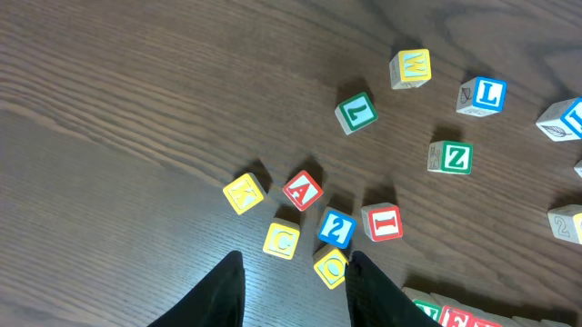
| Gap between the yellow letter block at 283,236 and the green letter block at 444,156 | 14.4 centimetres |
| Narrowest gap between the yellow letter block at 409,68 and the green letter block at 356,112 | 3.5 centimetres |
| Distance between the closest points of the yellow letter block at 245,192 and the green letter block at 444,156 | 16.8 centimetres |
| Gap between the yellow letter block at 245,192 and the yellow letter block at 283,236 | 2.3 centimetres |
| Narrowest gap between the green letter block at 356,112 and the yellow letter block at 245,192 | 10.1 centimetres |
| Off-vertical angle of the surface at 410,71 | 88 degrees |
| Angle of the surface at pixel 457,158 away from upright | 89 degrees |
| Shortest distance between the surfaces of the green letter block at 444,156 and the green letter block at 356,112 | 6.5 centimetres |
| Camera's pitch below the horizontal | 89 degrees |
